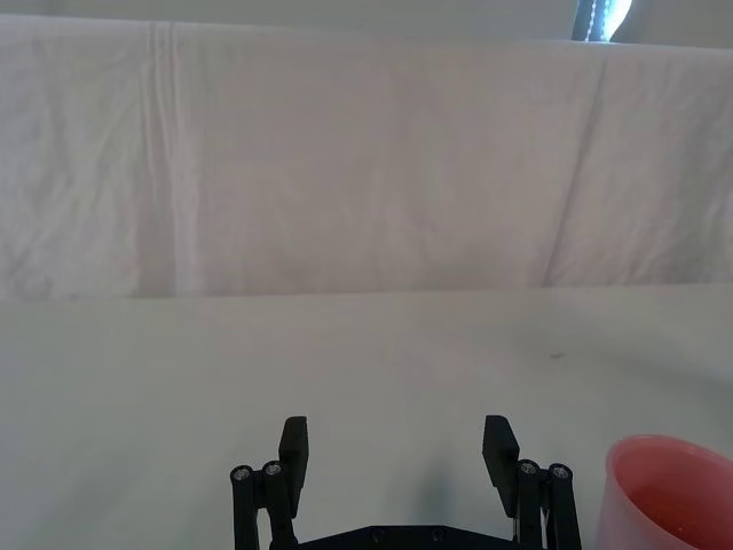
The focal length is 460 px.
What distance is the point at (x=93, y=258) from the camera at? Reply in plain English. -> From the lens, the point at (x=93, y=258) is about 565 mm away.
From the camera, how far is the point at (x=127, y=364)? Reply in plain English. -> The camera sees the point at (x=127, y=364) at a depth of 432 mm.
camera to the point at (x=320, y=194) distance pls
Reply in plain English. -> The camera sees the point at (x=320, y=194) at a depth of 563 mm.
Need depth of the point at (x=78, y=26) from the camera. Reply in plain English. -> The camera's distance to the point at (x=78, y=26) comes out to 453 mm.
